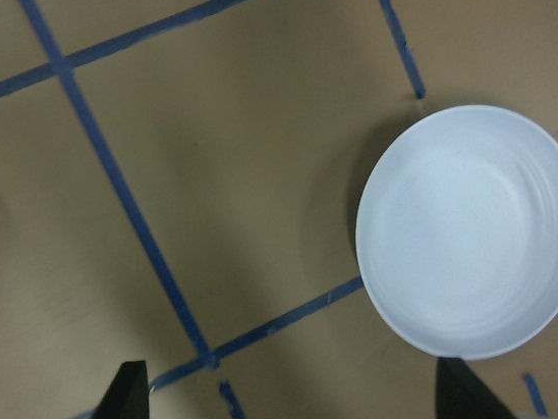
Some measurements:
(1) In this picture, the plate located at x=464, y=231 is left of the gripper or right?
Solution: right
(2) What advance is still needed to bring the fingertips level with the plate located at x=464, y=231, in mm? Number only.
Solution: 234
